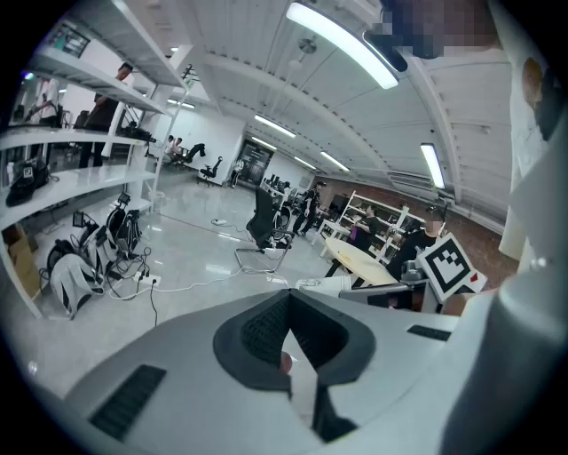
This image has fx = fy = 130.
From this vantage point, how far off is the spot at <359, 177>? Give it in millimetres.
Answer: 5018 millimetres
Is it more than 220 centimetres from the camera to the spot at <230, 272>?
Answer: no
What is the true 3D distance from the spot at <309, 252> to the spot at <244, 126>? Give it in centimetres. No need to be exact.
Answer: 510 centimetres
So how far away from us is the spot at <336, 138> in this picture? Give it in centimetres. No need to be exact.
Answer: 317 centimetres
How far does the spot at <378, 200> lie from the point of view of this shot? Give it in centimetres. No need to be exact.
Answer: 403 centimetres
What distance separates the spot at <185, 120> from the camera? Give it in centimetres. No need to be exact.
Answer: 345 centimetres
